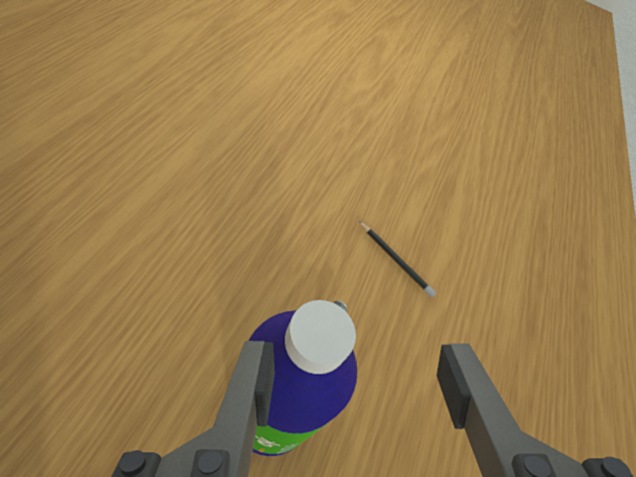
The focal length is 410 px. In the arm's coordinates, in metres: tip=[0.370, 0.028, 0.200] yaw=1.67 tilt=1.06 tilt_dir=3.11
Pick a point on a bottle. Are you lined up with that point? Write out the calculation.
Bottle: at (304, 373)
Where the gripper would land if it went straight down: (291, 425)
Gap right in the picture ≈ 0.000 m
Gap up in the picture ≈ 0.017 m
Picture right, in the arm's axes = (cos(yaw), sin(yaw)) = (cos(1.67), sin(1.67)) = (-0.099, 0.995)
Picture up, in the arm's axes = (-sin(yaw), cos(yaw)) = (-0.995, -0.099)
Move = gap right · picture right + gap up · picture up = 0.000 · (-0.099, 0.995) + 0.017 · (-0.995, -0.099) = (-0.017, -0.002) m
Goal = tip + move = (0.370, 0.028) + (-0.017, -0.002) = (0.353, 0.026) m
Length of the move = √((-0.017)² + (-0.002)²) = 0.017 m
Lined up (within 0.02 m)? 0.017 < 0.02, so yes
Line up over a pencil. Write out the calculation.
Pencil: at (399, 260)
Where the gripper would land if it went straight down: (291, 425)
Gap right in the picture ≈ 0.120 m
Gap up in the picture ≈ 0.177 m
Picture right, in the arm's axes = (cos(yaw), sin(yaw)) = (cos(1.67), sin(1.67)) = (-0.099, 0.995)
Picture up, in the arm's axes = (-sin(yaw), cos(yaw)) = (-0.995, -0.099)
Move = gap right · picture right + gap up · picture up = 0.120 · (-0.099, 0.995) + 0.177 · (-0.995, -0.099) = (-0.188, 0.102) m
Goal = tip + move = (0.370, 0.028) + (-0.188, 0.102) = (0.182, 0.130) m
Length of the move = √((-0.188)² + 0.102²) = 0.214 m
Lined up before the move (within 0.02 m)? 0.214 ≥ 0.02, so no
